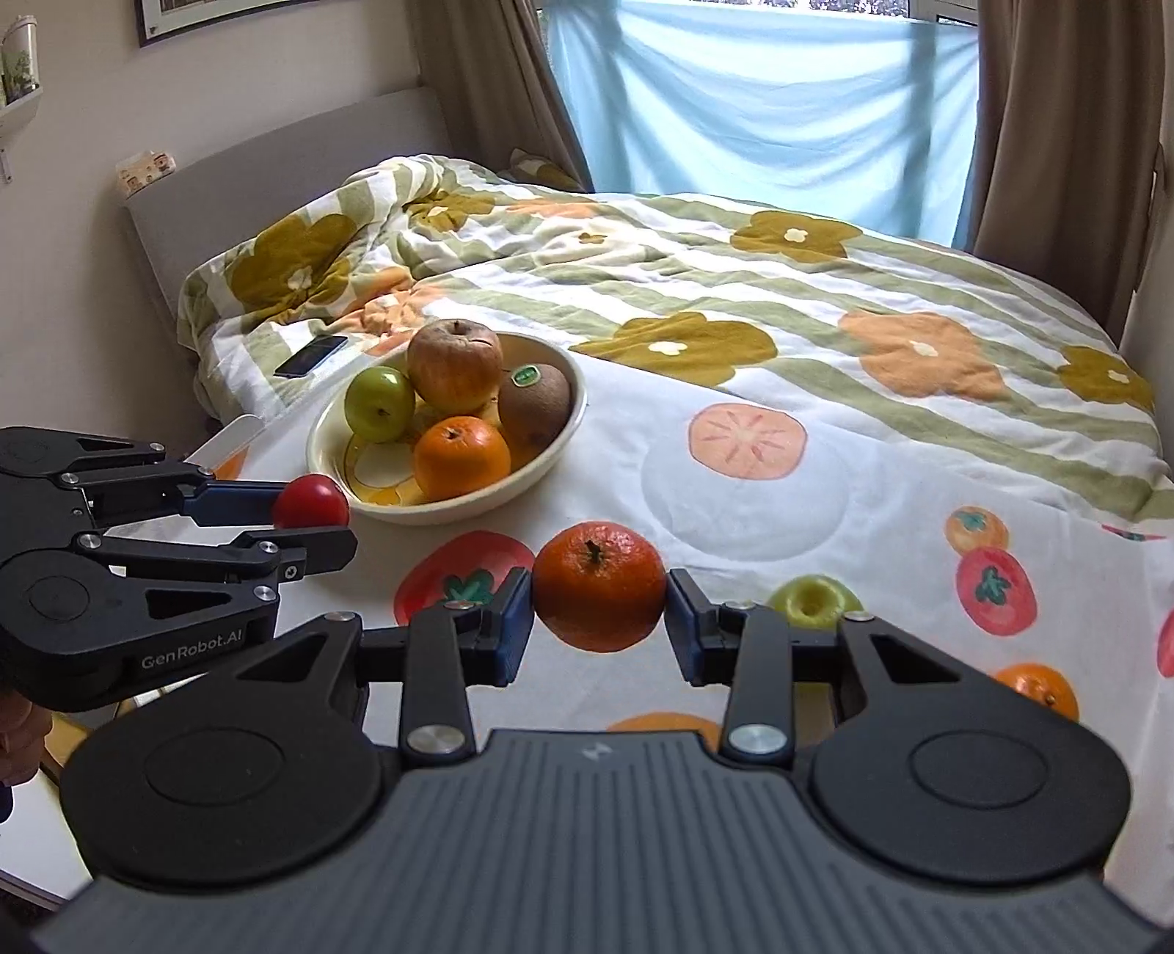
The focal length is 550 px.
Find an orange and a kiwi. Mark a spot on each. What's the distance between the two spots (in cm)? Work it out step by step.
Orange: pixel (462, 455), depth ≈ 30.4 cm
Kiwi: pixel (536, 392), depth ≈ 35.2 cm
Offset across the image ≈ 5.5 cm
Depth offset = 35.2 − 30.4 = 4.8 cm
Distance = √(offset across the image² + depth offset²) = √(5.5² + 4.8²) = 7.3 cm
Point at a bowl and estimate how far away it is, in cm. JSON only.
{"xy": [332, 435], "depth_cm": 37.2}
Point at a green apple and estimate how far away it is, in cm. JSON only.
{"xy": [381, 398], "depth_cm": 35.7}
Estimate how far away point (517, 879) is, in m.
0.04
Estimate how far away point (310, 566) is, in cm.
17.4
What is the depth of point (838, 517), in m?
0.30
